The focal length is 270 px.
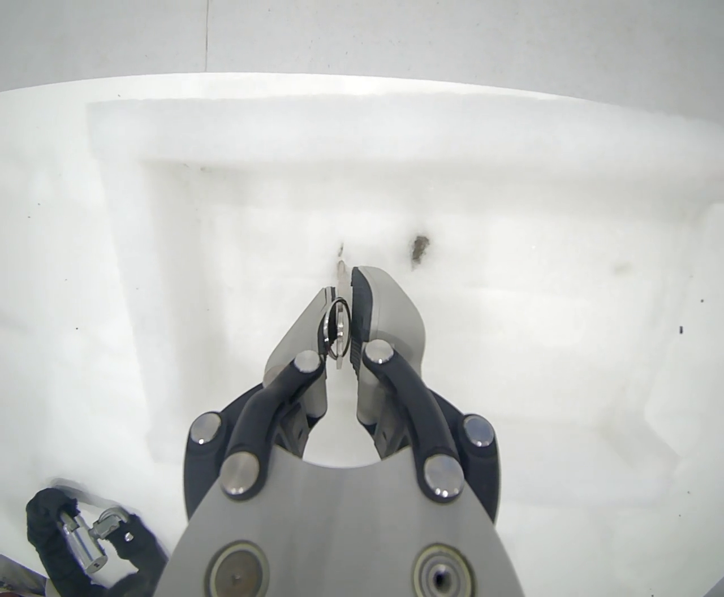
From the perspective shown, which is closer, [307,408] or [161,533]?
[307,408]

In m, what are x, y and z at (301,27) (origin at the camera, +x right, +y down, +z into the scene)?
(-0.124, -0.643, 0.628)

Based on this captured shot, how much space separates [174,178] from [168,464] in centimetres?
21.6

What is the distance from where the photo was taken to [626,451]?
16.5 centimetres

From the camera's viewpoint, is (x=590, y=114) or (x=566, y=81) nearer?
(x=590, y=114)

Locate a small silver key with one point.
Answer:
(337, 333)

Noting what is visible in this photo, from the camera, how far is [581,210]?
12.3 cm

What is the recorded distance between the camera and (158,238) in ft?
0.506

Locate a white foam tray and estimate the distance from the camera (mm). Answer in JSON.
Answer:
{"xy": [396, 130], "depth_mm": 122}

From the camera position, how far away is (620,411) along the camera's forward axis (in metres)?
0.144

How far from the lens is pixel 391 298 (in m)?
0.093

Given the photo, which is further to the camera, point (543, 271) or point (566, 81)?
point (566, 81)

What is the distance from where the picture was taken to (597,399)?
0.142 m

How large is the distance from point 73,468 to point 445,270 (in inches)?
14.06

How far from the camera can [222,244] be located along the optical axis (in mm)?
151

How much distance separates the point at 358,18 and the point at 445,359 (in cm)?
83.6

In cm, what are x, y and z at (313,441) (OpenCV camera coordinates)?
(-2.7, 10.6, 18.6)

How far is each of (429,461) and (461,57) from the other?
2.820 ft

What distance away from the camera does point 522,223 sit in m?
0.127
